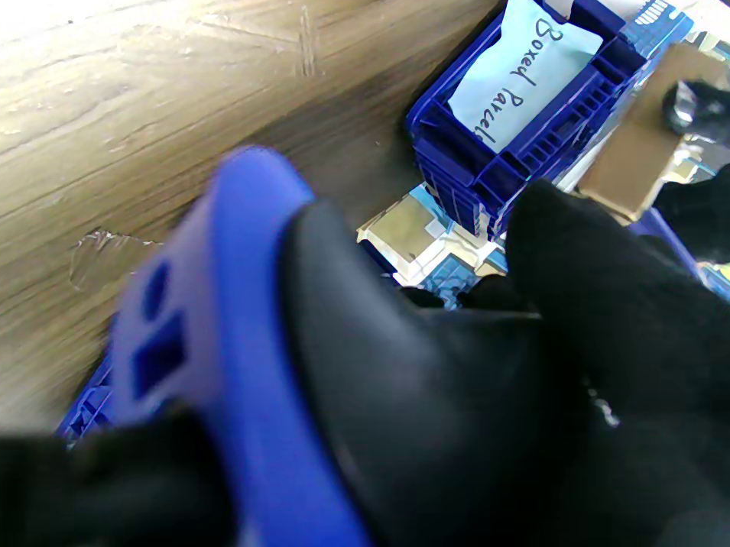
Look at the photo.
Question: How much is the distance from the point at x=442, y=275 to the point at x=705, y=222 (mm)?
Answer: 410 millimetres

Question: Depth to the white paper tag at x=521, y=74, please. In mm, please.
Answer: 396 millimetres

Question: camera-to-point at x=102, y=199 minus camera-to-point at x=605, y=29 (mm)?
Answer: -134 millimetres

